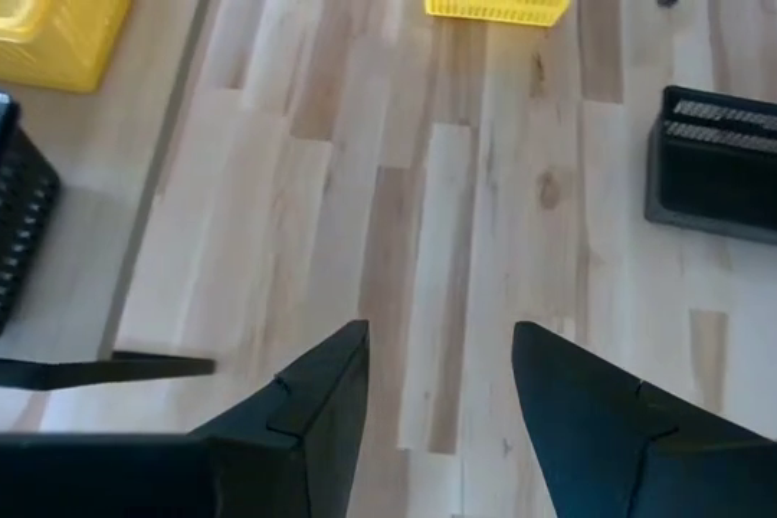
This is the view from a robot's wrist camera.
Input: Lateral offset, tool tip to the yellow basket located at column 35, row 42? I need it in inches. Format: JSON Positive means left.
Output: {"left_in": 7.3}
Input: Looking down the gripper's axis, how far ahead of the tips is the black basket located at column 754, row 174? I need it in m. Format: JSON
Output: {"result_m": 0.326}
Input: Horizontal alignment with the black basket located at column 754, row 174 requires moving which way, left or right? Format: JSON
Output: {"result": "right"}
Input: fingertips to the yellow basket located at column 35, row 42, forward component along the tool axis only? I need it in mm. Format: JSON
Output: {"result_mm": 141}
